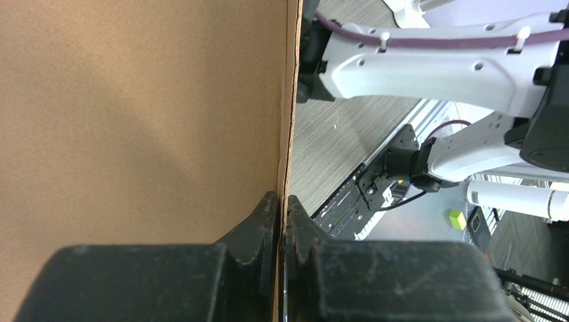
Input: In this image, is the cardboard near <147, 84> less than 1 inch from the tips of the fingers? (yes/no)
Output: No.
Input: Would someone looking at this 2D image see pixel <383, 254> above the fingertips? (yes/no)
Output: No.
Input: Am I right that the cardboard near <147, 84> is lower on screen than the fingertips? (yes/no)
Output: No.
